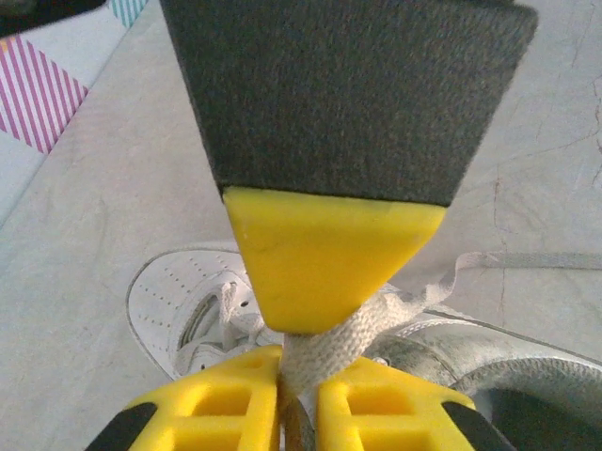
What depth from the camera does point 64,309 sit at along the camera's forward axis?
0.984 feet

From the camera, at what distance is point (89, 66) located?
0.409 m

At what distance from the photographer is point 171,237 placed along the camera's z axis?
286mm

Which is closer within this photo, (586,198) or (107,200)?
(586,198)

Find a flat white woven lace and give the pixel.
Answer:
[324,343]

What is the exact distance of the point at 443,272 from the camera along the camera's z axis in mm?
203

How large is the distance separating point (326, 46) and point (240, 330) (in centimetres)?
13.2

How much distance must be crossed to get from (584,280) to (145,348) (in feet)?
0.742

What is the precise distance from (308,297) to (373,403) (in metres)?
0.027

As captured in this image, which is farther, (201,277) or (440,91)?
(201,277)

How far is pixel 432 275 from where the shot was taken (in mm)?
205

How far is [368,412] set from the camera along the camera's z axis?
73 mm

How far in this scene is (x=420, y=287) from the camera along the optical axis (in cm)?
20.5

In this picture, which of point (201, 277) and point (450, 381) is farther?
point (201, 277)

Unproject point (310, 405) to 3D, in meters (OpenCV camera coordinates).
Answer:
(0.003, 0.036, 0.074)

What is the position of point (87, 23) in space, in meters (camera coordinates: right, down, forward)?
(-0.225, -0.222, 0.397)

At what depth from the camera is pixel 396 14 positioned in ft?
0.127

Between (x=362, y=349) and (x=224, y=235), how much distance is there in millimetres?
207
